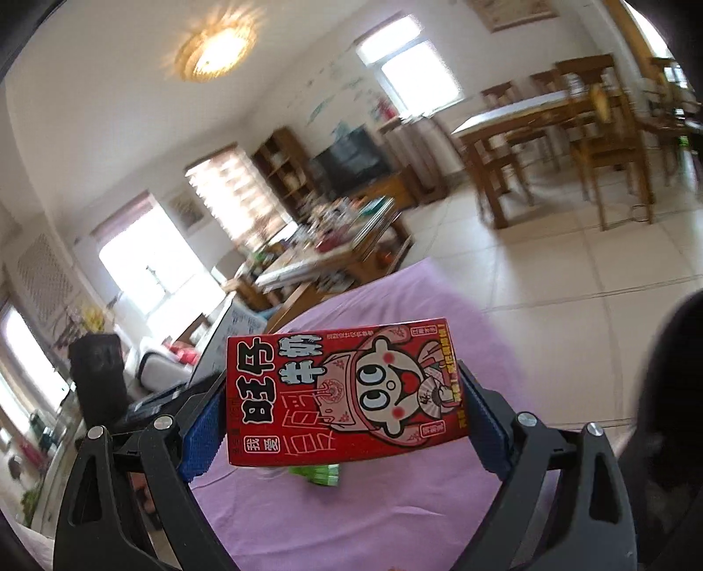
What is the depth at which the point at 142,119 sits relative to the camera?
1.869 m

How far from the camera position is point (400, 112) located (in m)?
2.709

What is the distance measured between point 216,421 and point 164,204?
390.8 centimetres

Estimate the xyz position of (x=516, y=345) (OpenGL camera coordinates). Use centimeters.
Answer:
(72.7, -21.9, -97.1)

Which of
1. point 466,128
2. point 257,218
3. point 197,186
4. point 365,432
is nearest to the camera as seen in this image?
point 365,432

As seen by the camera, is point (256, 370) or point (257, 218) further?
point (257, 218)

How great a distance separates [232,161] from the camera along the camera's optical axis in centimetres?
373.2

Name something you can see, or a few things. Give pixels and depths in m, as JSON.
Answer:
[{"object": "green wrapper", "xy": [321, 474], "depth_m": 0.226}, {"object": "red milk carton", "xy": [342, 395], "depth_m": 0.089}, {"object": "cloth", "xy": [395, 505], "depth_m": 0.164}]

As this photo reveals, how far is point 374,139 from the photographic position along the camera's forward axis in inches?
119.74

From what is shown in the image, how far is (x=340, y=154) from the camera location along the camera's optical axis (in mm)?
3390

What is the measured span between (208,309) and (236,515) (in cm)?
338.2

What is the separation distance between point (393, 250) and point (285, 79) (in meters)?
3.192

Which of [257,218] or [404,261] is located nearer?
[404,261]

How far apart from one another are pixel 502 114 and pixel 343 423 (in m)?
1.956

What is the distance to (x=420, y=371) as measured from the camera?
0.094 metres

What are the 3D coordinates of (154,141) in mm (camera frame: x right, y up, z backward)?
(-2446, 1970, -2420)

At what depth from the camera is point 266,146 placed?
3.722 meters

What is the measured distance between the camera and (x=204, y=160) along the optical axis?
3.359 metres
